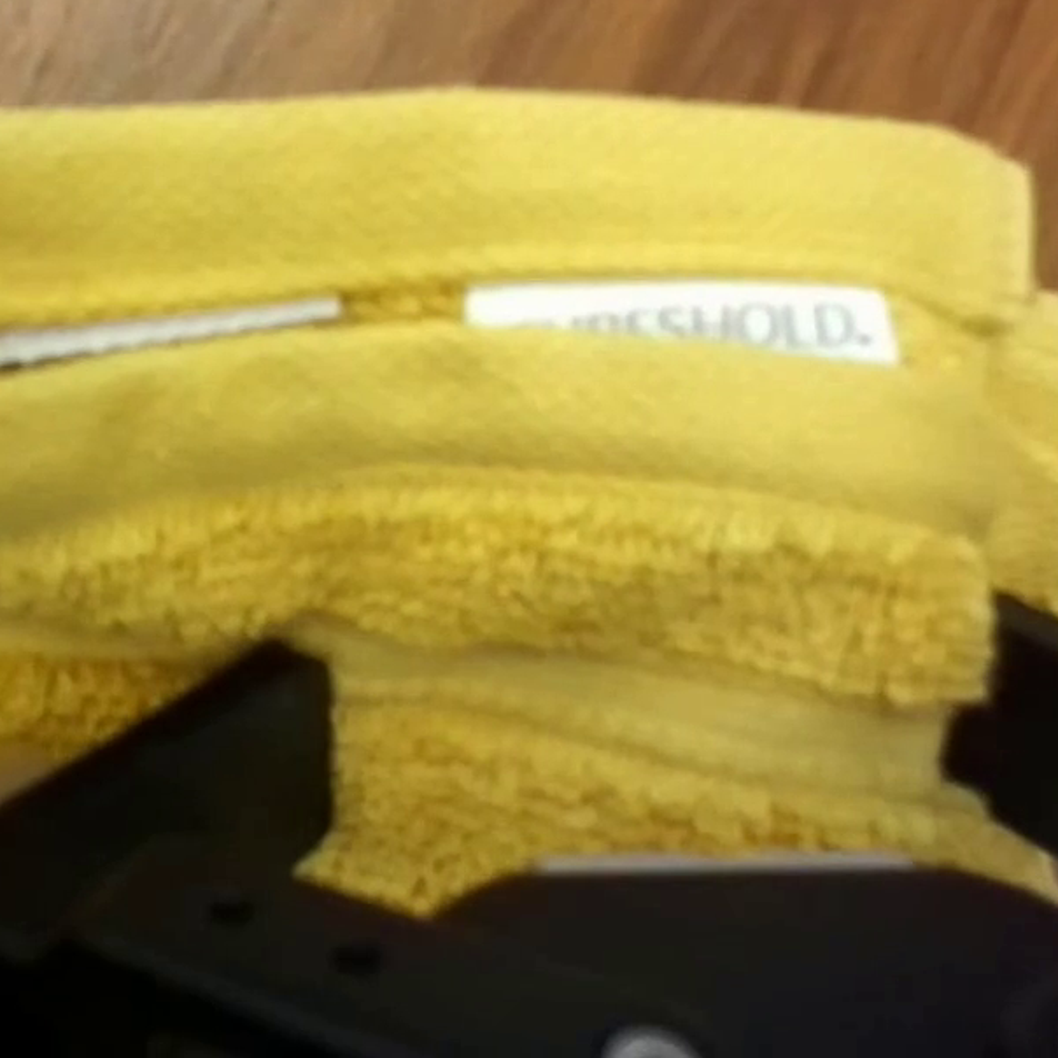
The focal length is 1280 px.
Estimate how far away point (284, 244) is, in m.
0.12
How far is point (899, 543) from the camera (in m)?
0.12
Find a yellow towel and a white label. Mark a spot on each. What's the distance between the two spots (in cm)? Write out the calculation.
Yellow towel: pixel (636, 556), depth ~ 12.1 cm
White label: pixel (815, 319), depth ~ 12.6 cm
Gap across the image ~ 3.0 cm
Depth gap = 12.6 - 12.1 = 0.5 cm
Straight-line distance = sqrt(gap across the image**2 + depth gap**2) = sqrt(3.0**2 + 0.5**2) = 3.0 cm
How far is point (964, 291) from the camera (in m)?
0.13
